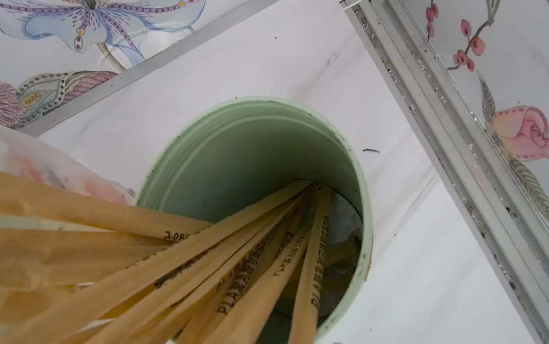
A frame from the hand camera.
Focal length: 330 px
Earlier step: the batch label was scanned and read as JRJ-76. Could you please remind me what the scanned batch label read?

The scanned batch label read JRJ-76.

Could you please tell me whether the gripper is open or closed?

I can't tell, because the gripper's fingers are not clearly visible in this photo.

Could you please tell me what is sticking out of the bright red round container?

It's light green, not red; long tan strips.

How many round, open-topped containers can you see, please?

One container.

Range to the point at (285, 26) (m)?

Approximately 0.348m.

